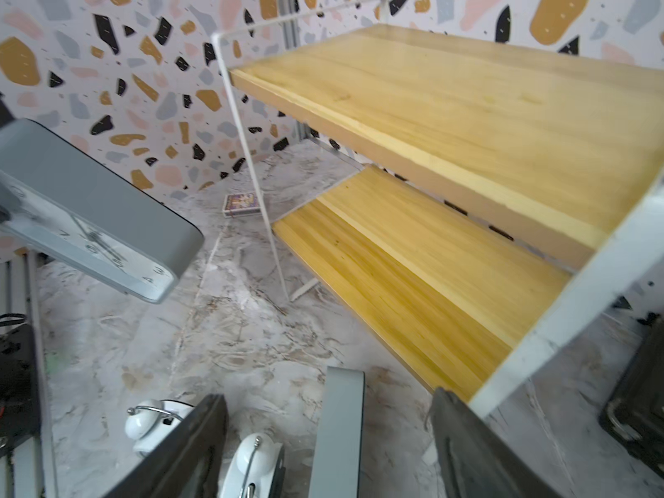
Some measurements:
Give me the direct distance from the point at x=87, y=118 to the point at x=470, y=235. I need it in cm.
The point at x=87, y=118 and the point at x=470, y=235 are 74.4 centimeters apart.
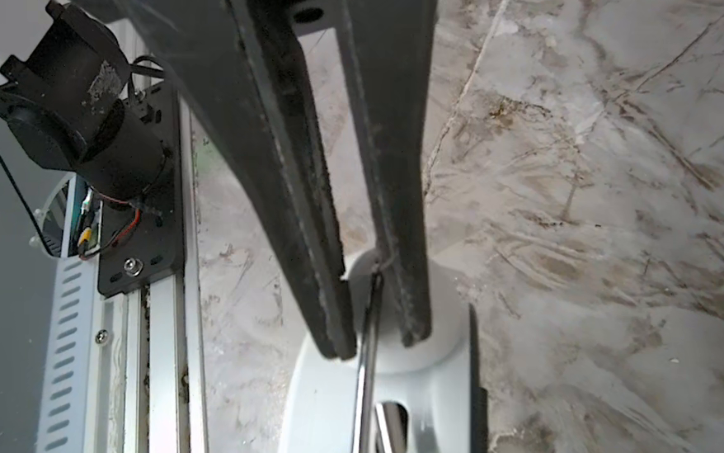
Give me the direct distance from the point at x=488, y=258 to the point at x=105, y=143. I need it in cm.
The point at x=488, y=258 and the point at x=105, y=143 are 28.9 centimeters apart.
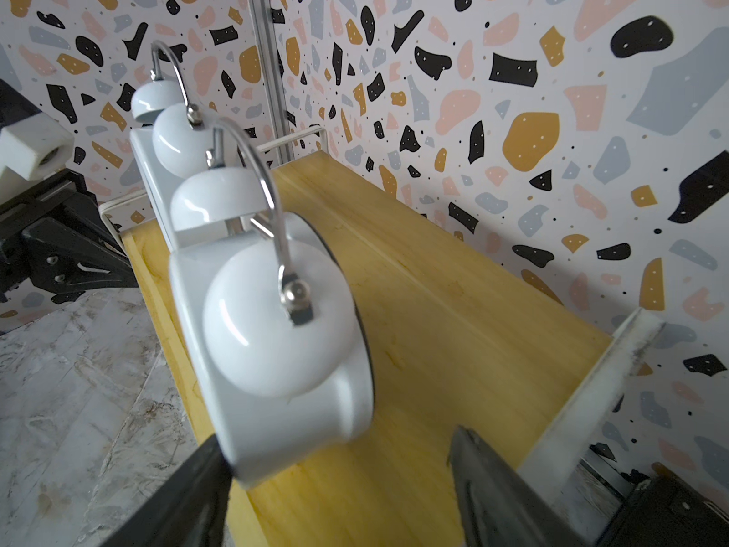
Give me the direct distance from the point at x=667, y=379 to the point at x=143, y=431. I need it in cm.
The point at x=667, y=379 and the point at x=143, y=431 are 68.5 centimeters apart.
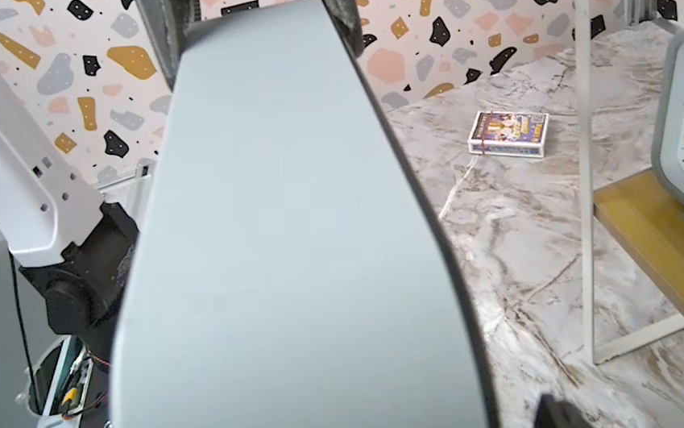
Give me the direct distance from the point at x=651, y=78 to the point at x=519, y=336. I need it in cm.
The point at x=651, y=78 and the point at x=519, y=336 are 40.4 centimeters apart.
